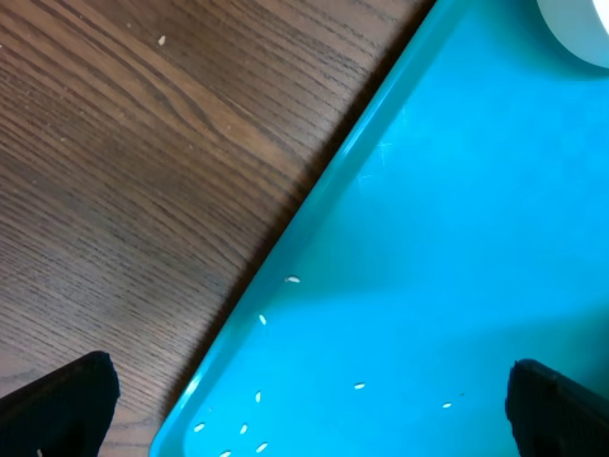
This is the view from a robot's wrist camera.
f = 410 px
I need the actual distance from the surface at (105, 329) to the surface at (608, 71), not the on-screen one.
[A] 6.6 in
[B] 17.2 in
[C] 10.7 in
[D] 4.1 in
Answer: [C]
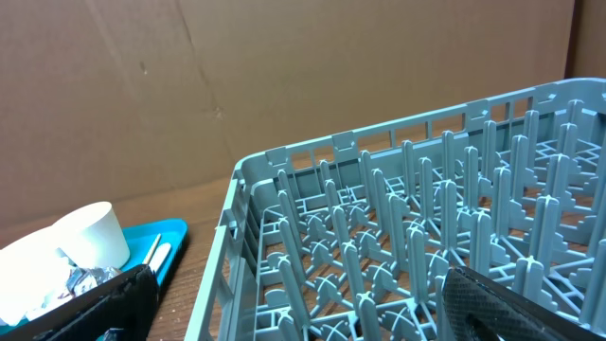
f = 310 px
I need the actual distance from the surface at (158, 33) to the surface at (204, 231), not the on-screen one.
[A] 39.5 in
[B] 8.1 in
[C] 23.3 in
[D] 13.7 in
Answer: [D]
